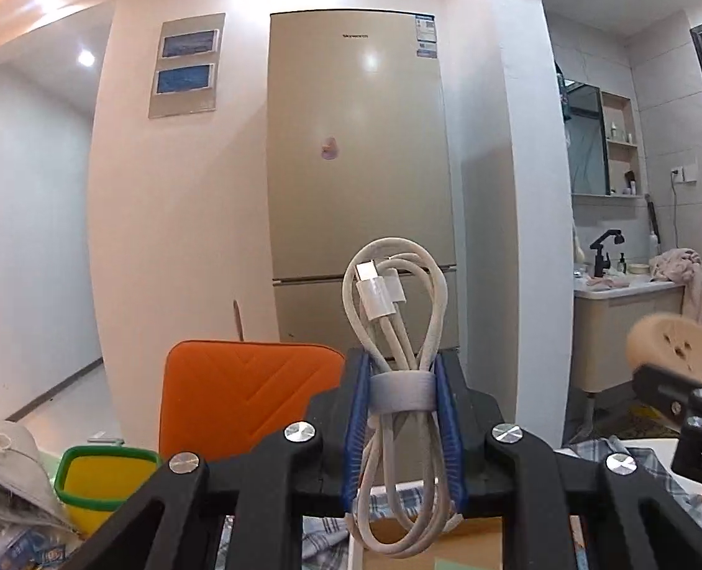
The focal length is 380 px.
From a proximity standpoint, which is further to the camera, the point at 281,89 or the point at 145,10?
the point at 145,10

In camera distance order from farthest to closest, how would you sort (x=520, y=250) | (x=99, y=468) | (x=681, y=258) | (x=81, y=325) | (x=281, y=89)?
(x=81, y=325) > (x=681, y=258) > (x=520, y=250) > (x=281, y=89) > (x=99, y=468)

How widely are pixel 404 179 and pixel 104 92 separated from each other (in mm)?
1484

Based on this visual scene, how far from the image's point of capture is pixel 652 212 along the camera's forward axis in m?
1.637

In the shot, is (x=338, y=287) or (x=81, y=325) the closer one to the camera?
(x=338, y=287)

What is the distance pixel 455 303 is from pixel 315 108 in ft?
2.258

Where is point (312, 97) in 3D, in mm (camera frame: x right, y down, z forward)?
(-118, -520, 973)

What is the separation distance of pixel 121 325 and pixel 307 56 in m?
1.326

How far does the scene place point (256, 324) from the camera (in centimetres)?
153.6

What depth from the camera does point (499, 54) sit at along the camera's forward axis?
109.1 centimetres

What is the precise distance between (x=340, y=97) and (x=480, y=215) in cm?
74.3

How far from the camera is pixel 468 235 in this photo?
61.09 inches

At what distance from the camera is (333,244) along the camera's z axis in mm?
1023

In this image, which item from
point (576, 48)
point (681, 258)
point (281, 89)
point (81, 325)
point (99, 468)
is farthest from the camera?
point (81, 325)

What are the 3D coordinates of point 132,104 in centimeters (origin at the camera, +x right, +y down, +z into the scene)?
(-101.2, -77.8, 136.9)

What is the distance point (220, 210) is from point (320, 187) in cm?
64.8

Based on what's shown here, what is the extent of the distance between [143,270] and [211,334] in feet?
1.335

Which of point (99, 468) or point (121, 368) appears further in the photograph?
point (121, 368)

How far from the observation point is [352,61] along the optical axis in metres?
0.970

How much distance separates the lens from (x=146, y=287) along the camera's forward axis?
1472 millimetres

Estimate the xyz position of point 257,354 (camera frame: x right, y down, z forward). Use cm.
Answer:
(-14.9, 11.1, 58.7)

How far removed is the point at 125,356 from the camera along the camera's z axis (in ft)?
4.886

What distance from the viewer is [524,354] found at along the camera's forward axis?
1202mm
